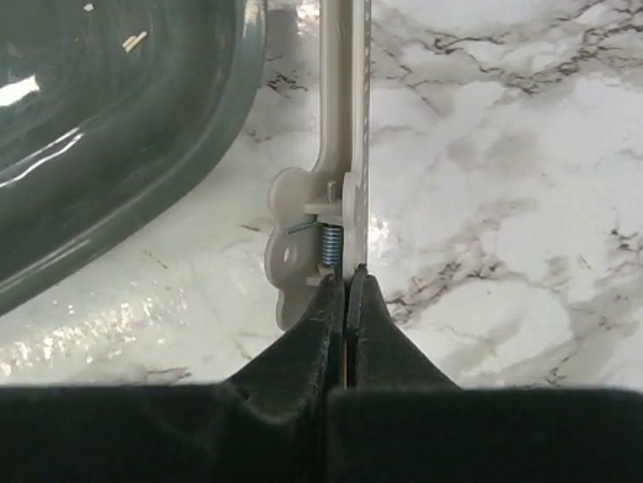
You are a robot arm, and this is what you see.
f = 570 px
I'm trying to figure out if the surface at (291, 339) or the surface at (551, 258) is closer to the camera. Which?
The surface at (291, 339).
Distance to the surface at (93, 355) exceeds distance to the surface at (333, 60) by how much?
3.3in.
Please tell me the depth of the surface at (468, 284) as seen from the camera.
10.0in.
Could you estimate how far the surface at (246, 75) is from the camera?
6.0in.
